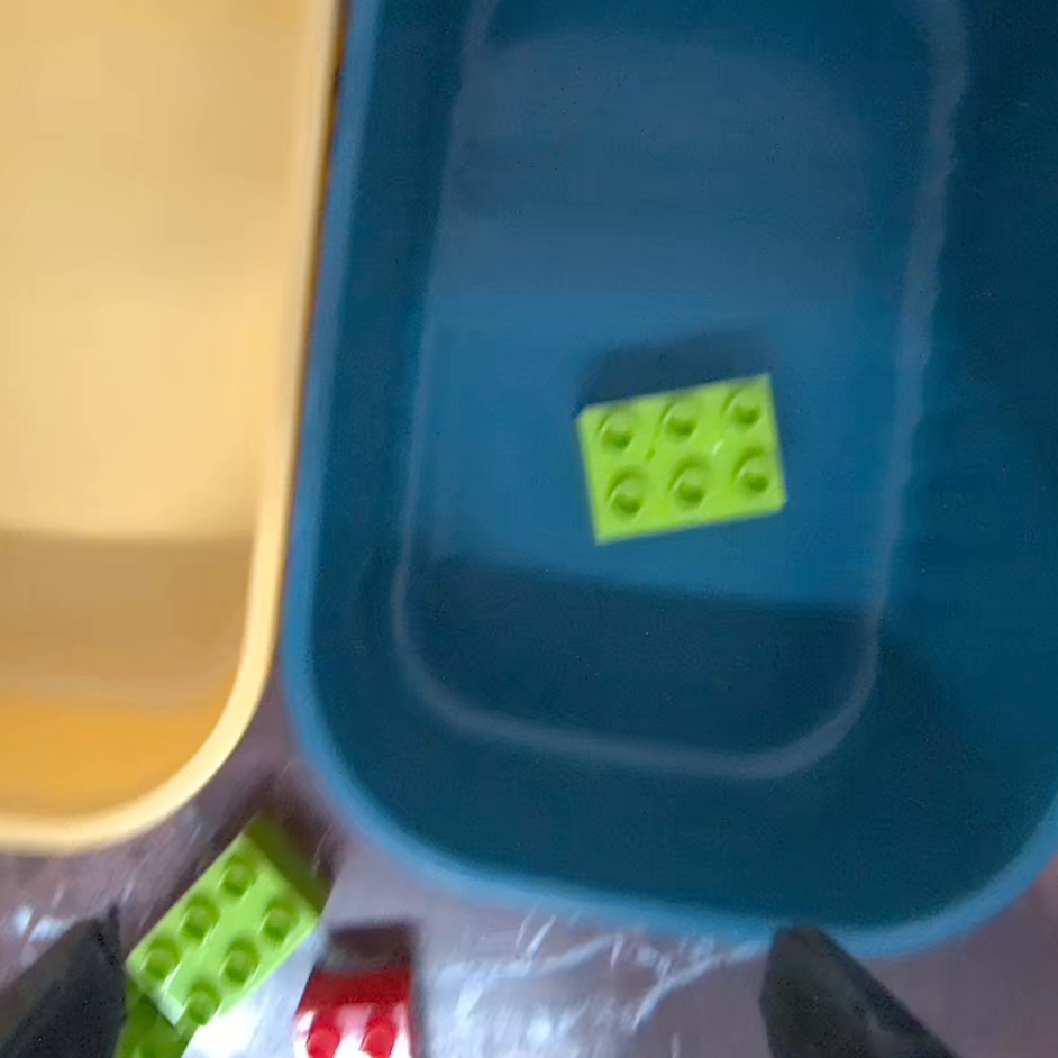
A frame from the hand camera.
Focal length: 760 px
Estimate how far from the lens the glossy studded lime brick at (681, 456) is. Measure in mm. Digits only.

194

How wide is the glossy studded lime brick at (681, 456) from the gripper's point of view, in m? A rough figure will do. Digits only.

0.03

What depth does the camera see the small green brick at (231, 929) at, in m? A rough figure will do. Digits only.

0.21

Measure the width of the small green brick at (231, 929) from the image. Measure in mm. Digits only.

31

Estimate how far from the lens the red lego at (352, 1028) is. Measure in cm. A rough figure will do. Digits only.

21

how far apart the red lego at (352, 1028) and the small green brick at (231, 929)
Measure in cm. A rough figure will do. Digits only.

4

